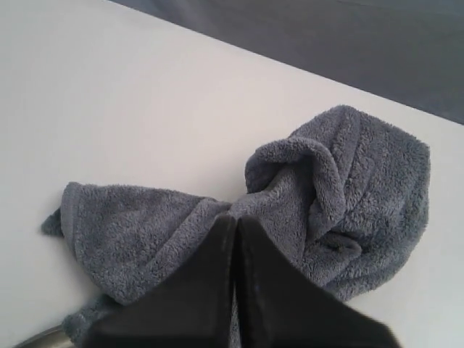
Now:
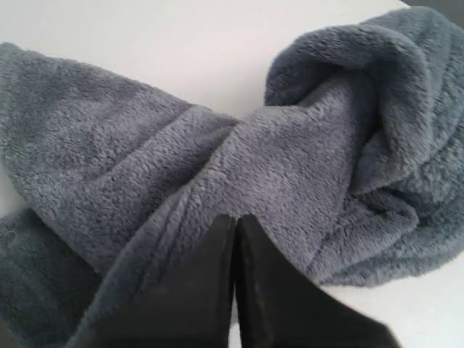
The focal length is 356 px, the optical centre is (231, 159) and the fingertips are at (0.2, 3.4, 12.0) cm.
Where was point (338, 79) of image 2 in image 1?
[286, 169]
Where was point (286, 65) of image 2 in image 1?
[253, 166]
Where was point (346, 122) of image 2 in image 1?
[295, 195]
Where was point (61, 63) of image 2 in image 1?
[110, 189]
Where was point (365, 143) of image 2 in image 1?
[309, 206]
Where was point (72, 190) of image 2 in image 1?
[131, 275]
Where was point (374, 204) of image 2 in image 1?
[330, 244]
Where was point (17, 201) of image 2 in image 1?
[93, 292]
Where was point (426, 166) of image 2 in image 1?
[352, 213]
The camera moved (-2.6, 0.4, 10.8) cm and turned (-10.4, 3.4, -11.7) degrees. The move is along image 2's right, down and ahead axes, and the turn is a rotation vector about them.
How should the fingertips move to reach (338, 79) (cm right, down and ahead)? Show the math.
In image 1: (286, 169)
Lens distortion: small
With the camera's turn undone = (286, 169) rotated by (10.4, -3.4, 11.7) degrees = (268, 113)
Parallax in x = 268 - 338 = -70 px
Pixels from centre = 268 - 231 = 37 px
Depth = (focal length × move right - pixels from centre × move ahead) / parallax = (356 × (-2.6) - 37 × 10.8) / (-70) = (-925.6 - 399.6) / (-70) = -1325.2 / (-70) = 18.9 cm
Right of the camera = (x - centre x) × depth / focal length = (338 - 231) × 18.9 / 356 = 5.7 cm
Down from the camera = (y - centre y) × depth / focal length = (79 - 159) × 18.9 / 356 = -4.2 cm
From the fingertips = (right, down, depth) - fingertips = (5.7, -4.2, 18.9) - (0.2, 3.4, 12.0) = (5.5, -7.6, 6.9) cm
Between the fingers? no
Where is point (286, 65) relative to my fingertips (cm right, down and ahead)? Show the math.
In image 1: (253, 166)
Lens distortion: small
With the camera's turn undone = (253, 166) rotated by (10.4, -3.4, 11.7) degrees = (237, 104)
Parallax in x = 237 - 286 = -49 px
Pixels from centre = 237 - 231 = 6 px
Depth = (focal length × move right - pixels from centre × move ahead) / parallax = (356 × (-2.6) - 6 × 10.8) / (-49) = (-925.6 - 64.8) / (-49) = -990.4 / (-49) = 20.2 cm
Right of the camera = (x - centre x) × depth / focal length = (286 - 231) × 20.2 / 356 = 3.1 cm
Down from the camera = (y - centre y) × depth / focal length = (65 - 159) × 20.2 / 356 = -5.3 cm
From the fingertips = (right, down, depth) - fingertips = (3.1, -5.3, 20.2) - (0.2, 3.4, 12.0) = (2.9, -8.7, 8.2) cm
Between the fingers? no
